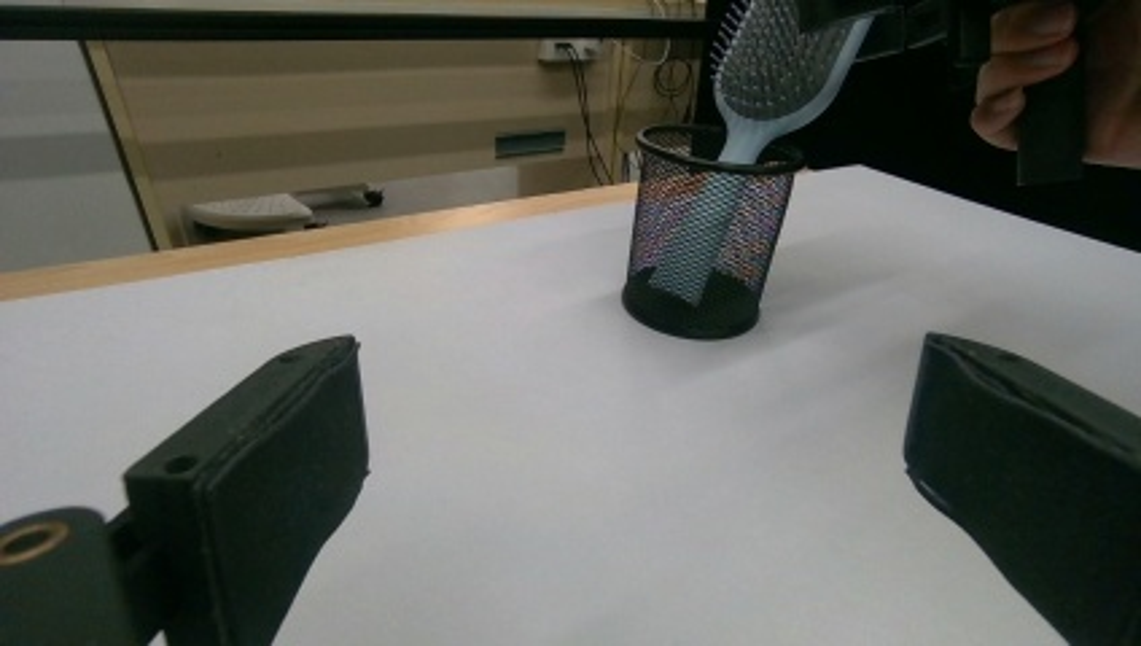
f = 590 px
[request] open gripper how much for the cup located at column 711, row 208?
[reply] 7.6 centimeters
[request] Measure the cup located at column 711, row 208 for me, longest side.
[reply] 12.0 centimeters
